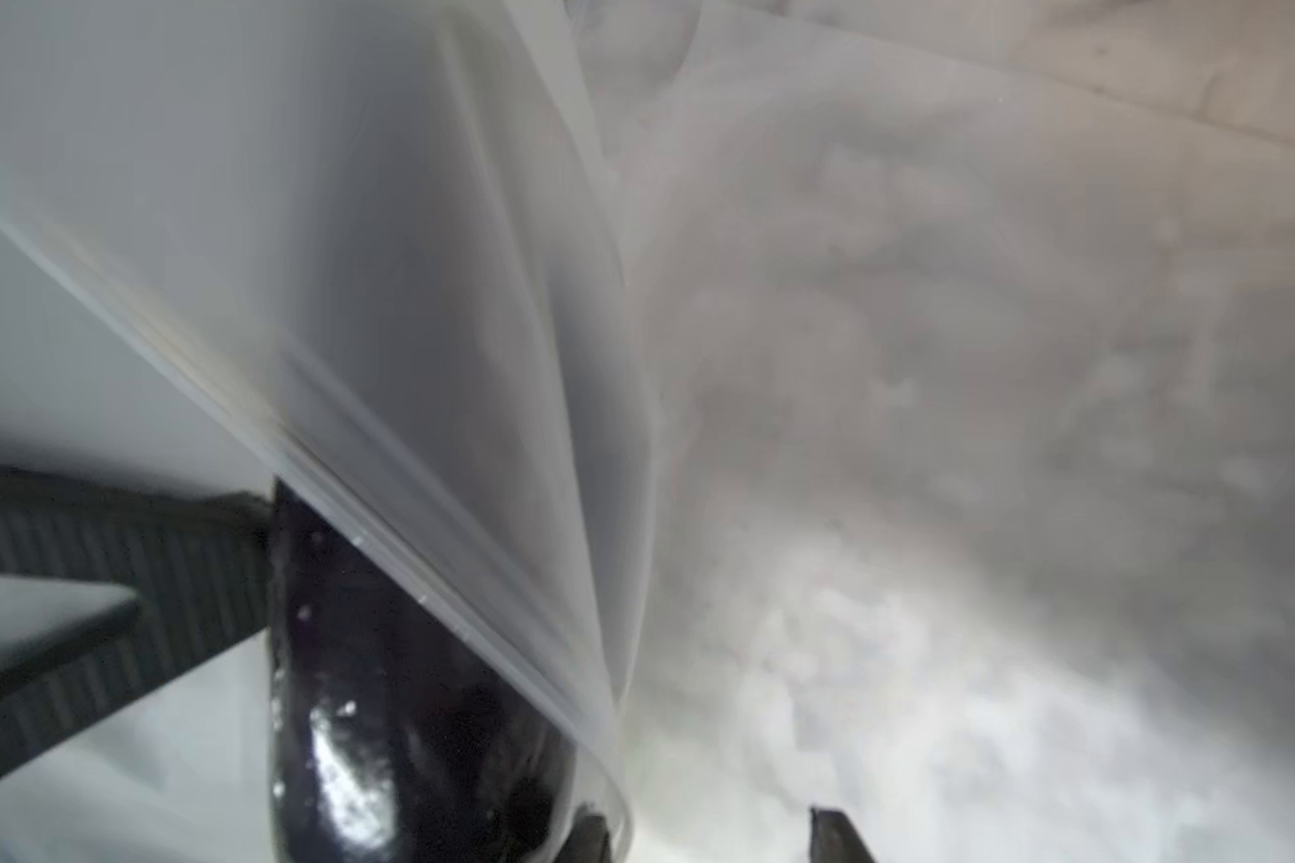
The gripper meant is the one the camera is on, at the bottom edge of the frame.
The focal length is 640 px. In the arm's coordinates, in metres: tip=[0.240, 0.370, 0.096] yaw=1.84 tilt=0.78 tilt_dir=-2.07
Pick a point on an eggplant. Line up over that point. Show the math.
Eggplant: at (376, 794)
Where the gripper would land: (887, 719)
Gap right in the image ≈ -0.022 m
Gap up in the image ≈ 0.015 m (as if seen from straight overhead; perspective puts the point's pixel below the landing spot)
Image right, in the arm's axes = (cos(yaw), sin(yaw)) = (cos(1.84), sin(1.84)) = (-0.266, 0.964)
Image up, in the arm's axes = (-sin(yaw), cos(yaw)) = (-0.964, -0.266)
Move = gap right × image right + gap up × image up = -0.022 × (-0.266, 0.964) + 0.015 × (-0.964, -0.266) = (-0.009, -0.025) m
New position = tip + move = (0.240, 0.370) + (-0.009, -0.025) = (0.231, 0.345) m
Length of the move = √((-0.009)² + (-0.025)²) = 0.027 m
Lined up to begin with (within 0.02 m)? 0.027 ≥ 0.02, so no
